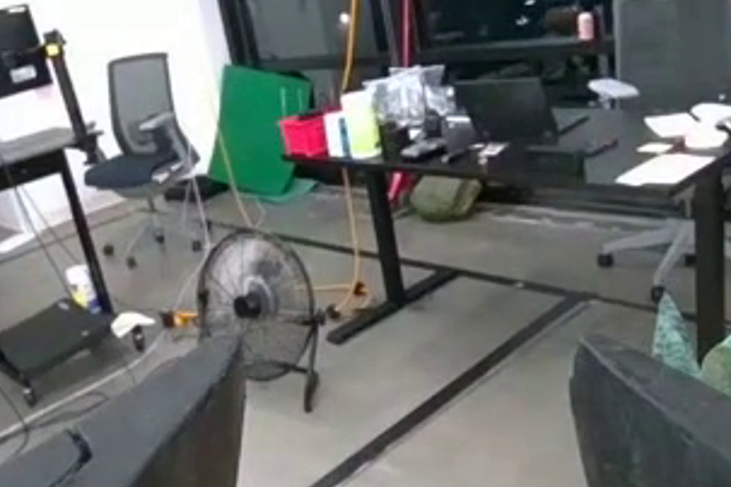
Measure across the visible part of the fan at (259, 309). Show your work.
Physical span ~ 57.5 cm
Endpoints: (254, 380), (265, 233)
Apparent span = sqrt((265 - 254)**2 + (380 - 233)**2) = 147 px
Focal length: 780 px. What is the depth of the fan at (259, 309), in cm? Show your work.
Distance from the camera = focal length * physical span / apparent span = 780 * 57.5 / 147 = 305.1 cm
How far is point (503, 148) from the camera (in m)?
2.76
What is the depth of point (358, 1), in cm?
513.0
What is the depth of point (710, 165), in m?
2.19
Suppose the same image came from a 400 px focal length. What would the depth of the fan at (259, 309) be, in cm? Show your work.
Distance from the camera = focal length * physical span / apparent span = 400 * 57.5 / 147 = 156.5 cm
